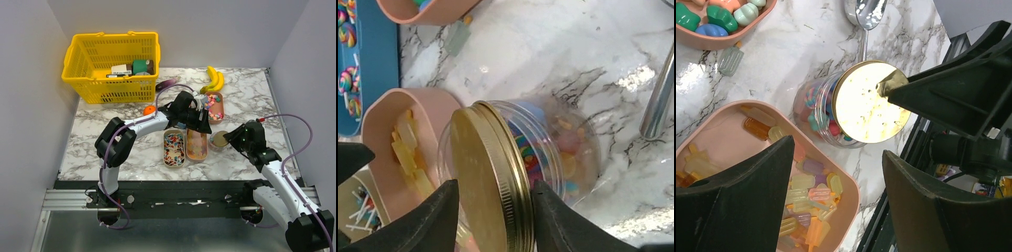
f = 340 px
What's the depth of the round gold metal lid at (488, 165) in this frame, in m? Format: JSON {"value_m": 0.136}
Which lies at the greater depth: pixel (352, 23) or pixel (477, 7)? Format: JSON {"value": "pixel (352, 23)"}
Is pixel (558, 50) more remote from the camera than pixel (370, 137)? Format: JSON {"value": false}
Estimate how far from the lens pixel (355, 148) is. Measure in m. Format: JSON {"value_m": 0.221}
